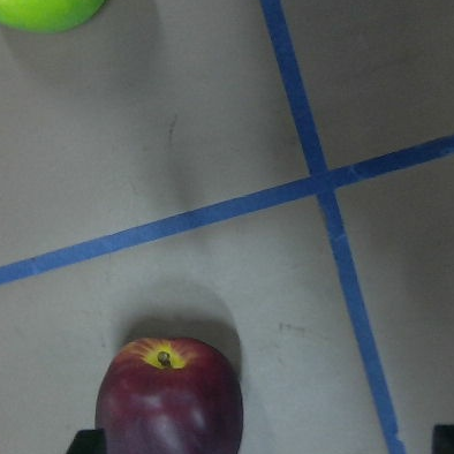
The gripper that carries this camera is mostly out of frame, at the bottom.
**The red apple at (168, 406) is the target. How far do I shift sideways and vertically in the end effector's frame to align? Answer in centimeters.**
3.8 cm left, 2.3 cm down

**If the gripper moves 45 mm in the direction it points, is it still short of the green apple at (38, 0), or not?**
yes

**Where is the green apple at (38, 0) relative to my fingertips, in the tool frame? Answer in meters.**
0.091 m left, 0.153 m up, 0.080 m forward

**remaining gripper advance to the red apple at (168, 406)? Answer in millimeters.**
approx. 78 mm

